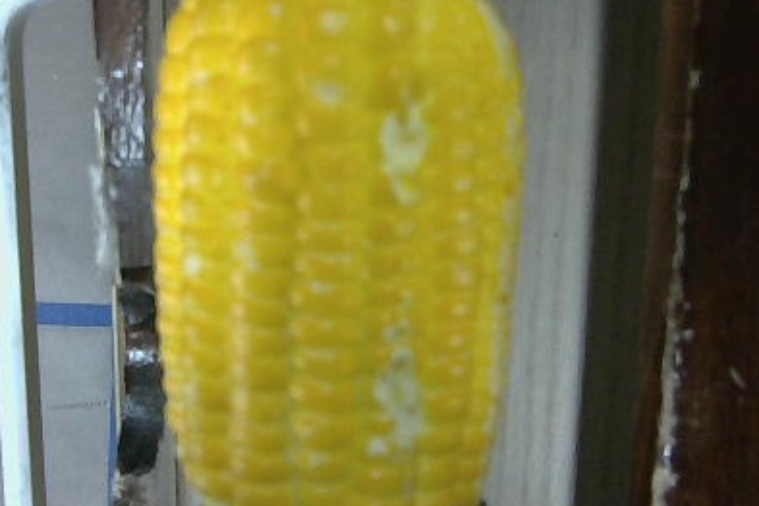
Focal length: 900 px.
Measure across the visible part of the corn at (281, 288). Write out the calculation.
Actual span ≈ 4.3 cm
Endpoints: (159, 288), (508, 288)
Apparent span = 508 − 159 = 349 px
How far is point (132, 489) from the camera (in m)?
0.185
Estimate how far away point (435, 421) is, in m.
0.109
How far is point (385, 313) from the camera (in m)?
0.105
